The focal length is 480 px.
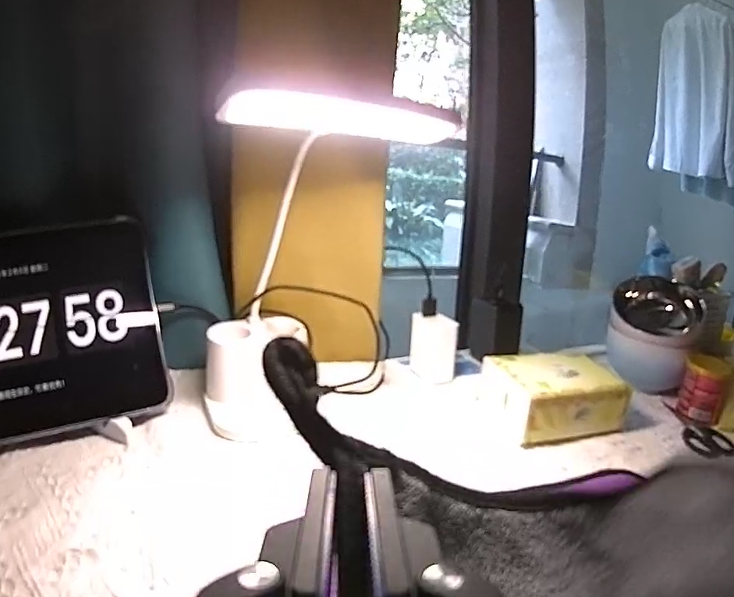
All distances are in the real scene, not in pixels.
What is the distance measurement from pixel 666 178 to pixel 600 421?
233.1 centimetres

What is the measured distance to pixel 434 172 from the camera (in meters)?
2.41

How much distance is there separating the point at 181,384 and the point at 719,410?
22.54 inches

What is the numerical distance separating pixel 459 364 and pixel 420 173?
2016mm

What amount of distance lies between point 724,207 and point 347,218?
6.790ft

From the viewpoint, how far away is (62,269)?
360 mm

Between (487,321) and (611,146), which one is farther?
(611,146)

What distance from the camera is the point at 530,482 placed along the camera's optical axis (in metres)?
0.33

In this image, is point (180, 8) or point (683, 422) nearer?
point (180, 8)

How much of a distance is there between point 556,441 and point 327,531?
360mm

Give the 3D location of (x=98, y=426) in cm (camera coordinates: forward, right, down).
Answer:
(34.8, -22.8, 10.3)

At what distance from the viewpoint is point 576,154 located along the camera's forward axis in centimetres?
220.5

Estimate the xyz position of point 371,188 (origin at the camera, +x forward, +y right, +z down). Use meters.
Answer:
(0.423, 0.005, -0.099)

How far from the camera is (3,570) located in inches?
7.34

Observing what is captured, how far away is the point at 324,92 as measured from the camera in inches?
9.76

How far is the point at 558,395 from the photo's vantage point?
1.228 feet

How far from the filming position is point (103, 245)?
0.39 metres

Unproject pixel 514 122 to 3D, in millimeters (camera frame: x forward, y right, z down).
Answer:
(599, 199, -243)

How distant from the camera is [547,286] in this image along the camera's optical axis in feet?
7.69

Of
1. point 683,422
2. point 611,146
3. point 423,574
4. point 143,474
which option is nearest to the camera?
point 423,574

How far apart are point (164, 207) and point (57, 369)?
17.2cm

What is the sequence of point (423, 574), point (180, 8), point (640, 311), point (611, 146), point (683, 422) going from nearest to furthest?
point (423, 574) → point (180, 8) → point (683, 422) → point (640, 311) → point (611, 146)

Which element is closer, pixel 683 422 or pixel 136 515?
pixel 136 515
